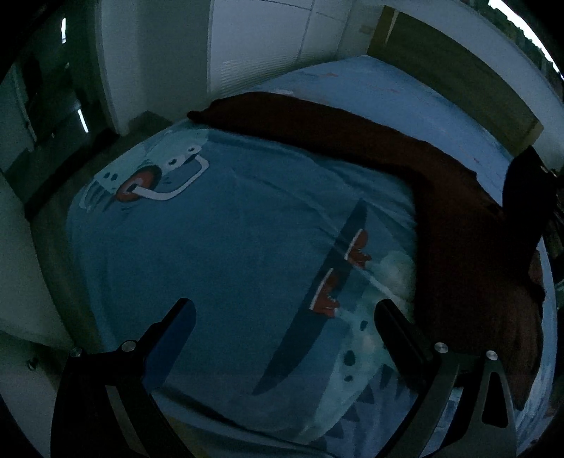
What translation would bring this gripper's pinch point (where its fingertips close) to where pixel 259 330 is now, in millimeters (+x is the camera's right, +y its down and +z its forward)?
(-19, 47, 42)

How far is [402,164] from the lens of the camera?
11.56 inches

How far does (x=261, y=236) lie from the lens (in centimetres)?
22.0

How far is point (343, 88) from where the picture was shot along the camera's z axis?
470mm

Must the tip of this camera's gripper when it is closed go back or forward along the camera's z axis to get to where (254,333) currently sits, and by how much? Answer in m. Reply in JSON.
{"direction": "forward", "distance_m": 0.041}

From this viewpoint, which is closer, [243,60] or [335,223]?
[335,223]

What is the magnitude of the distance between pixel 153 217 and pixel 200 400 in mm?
200

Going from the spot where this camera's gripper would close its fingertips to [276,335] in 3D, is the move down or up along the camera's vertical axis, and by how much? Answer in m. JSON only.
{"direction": "down", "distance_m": 0.051}

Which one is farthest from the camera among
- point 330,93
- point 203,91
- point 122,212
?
point 203,91

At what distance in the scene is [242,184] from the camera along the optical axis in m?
0.254

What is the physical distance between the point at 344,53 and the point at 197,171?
5.606ft

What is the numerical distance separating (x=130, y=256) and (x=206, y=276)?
0.096 m

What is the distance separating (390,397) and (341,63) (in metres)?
1.060

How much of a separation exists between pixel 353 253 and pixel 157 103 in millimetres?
1249

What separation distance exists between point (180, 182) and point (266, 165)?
11.5 centimetres

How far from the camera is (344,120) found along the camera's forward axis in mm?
343

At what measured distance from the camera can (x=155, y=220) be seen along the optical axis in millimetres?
220

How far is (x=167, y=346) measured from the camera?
0.076 m

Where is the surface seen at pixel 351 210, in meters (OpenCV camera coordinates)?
(0.082, -0.029, 0.247)

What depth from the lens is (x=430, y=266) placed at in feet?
0.672

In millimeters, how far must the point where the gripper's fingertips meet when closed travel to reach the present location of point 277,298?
63

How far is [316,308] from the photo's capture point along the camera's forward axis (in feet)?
0.615

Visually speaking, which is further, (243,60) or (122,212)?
(243,60)

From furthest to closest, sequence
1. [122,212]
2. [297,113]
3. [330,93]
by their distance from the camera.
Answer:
[330,93]
[297,113]
[122,212]

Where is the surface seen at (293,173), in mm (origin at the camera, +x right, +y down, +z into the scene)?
(13, -78, 269)

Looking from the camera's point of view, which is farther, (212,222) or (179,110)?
(179,110)

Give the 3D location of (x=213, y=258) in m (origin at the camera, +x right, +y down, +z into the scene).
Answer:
(-0.067, 0.022, 0.203)
